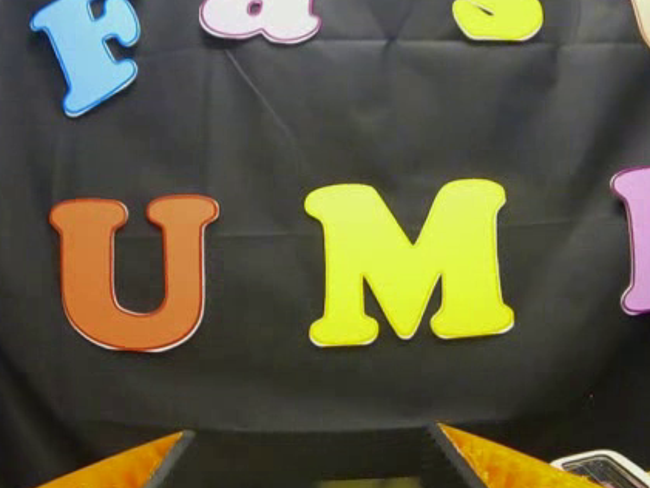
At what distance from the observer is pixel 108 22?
2.502ft

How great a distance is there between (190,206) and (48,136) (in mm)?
315

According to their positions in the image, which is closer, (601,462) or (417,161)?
(601,462)

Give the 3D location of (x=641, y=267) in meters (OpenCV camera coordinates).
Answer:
(0.556, 0.055, 0.739)

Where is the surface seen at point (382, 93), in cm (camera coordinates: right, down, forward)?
(9.5, -28.2, 77.7)

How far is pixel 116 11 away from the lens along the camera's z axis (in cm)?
76.3

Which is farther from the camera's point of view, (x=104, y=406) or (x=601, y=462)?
(x=104, y=406)

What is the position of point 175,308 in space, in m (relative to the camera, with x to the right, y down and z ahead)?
(-0.238, 0.118, 0.754)

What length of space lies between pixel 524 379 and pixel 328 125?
0.57 metres

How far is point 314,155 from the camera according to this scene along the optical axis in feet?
2.54

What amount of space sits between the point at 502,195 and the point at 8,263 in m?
0.86

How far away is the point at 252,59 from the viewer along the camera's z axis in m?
0.77

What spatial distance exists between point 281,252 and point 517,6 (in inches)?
26.66

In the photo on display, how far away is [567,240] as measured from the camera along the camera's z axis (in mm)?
769

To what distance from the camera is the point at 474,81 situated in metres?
0.77

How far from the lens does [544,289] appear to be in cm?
76.1

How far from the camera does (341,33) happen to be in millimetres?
782

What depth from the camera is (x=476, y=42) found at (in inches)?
30.60

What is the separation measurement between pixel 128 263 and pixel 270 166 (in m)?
0.29

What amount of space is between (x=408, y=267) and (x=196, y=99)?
1.538ft

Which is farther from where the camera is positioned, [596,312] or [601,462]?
[596,312]
